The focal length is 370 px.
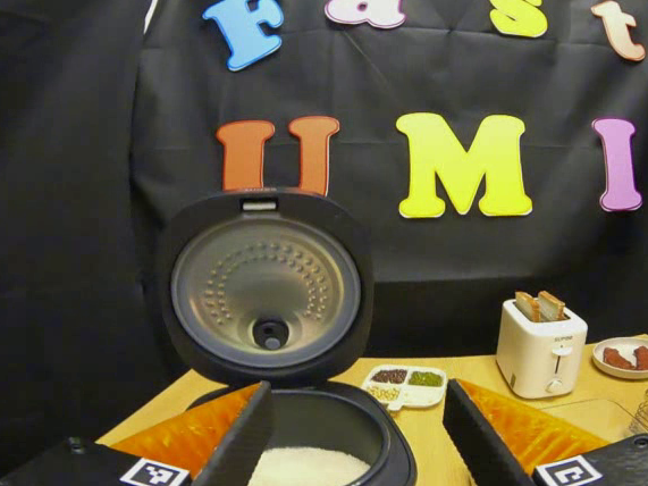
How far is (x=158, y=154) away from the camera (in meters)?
0.89

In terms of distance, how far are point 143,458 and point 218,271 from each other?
275 mm

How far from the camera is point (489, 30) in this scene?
2.514ft

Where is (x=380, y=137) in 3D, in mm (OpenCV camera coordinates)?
(137, -296, 854)

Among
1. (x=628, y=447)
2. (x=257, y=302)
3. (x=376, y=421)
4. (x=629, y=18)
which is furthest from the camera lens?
(x=629, y=18)

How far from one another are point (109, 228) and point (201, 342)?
0.66 meters

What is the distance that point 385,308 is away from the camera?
34.33 inches

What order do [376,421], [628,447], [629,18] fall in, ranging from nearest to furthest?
[628,447] < [376,421] < [629,18]

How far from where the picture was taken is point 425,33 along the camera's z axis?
2.623 ft

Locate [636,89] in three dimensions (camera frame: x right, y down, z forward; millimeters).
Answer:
(917, -525, 679)

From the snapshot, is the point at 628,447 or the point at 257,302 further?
the point at 257,302

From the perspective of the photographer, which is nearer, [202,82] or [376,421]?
[376,421]

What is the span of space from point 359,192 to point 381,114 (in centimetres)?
23.6

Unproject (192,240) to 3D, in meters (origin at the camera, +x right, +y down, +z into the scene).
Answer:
(-0.125, -0.002, 0.325)

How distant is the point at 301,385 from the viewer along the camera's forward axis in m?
0.38

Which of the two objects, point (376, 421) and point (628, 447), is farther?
point (376, 421)

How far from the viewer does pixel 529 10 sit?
2.400 feet

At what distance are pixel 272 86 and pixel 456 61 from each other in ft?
1.64

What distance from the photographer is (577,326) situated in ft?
1.59

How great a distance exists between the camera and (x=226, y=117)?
89.4cm

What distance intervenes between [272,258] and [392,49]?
0.79 m

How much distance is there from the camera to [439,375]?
65.6cm

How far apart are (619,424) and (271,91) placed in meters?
1.12
